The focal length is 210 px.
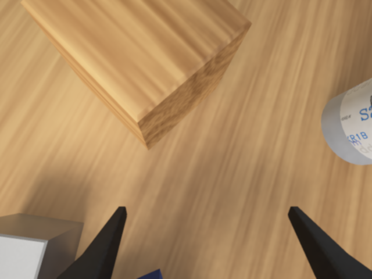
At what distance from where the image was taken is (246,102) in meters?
0.131

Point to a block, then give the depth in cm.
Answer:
(37, 246), 7.0 cm

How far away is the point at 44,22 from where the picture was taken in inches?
2.62

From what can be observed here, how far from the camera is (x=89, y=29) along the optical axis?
0.221ft

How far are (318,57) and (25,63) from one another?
0.189 meters

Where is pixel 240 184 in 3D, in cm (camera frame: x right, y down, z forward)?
(3.2, 2.6, 11.9)

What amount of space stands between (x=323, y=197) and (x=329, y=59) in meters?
0.096

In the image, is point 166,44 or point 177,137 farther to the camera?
point 177,137

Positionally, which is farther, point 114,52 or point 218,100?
point 218,100

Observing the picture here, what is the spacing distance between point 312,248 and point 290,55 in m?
0.122

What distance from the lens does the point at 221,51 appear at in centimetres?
7.5

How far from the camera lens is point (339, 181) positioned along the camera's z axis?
12.7 cm

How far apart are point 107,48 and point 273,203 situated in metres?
0.114

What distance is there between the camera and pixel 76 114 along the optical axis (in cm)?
11.7

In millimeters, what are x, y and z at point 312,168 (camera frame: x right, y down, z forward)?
(78, 18, 126)

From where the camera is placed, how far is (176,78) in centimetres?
6.7

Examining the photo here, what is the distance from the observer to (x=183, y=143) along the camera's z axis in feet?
0.396
